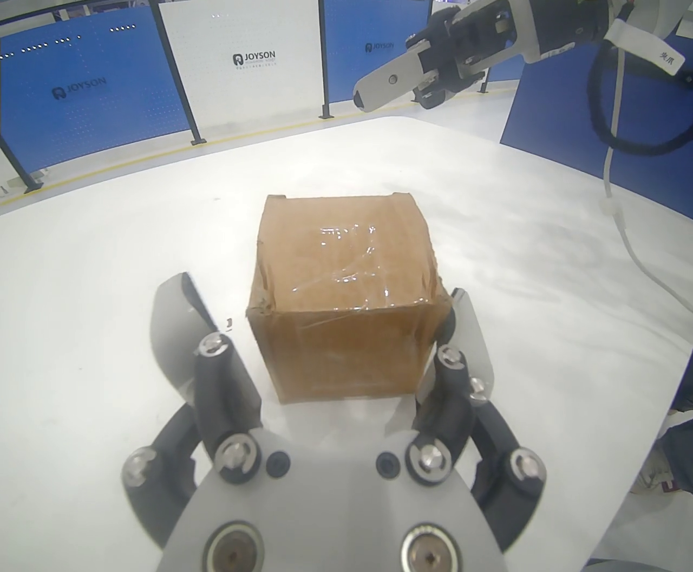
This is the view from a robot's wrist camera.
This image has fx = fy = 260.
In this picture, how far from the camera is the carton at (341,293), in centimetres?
Around 9.6 cm.
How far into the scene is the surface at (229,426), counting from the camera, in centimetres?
6.9 cm, roughly.
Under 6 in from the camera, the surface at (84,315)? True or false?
False.
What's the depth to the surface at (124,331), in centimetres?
Depth: 18.5 cm.
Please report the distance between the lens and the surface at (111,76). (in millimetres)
Its depth is about 1990 mm.
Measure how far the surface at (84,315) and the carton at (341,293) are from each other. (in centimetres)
I get 22.8 cm.
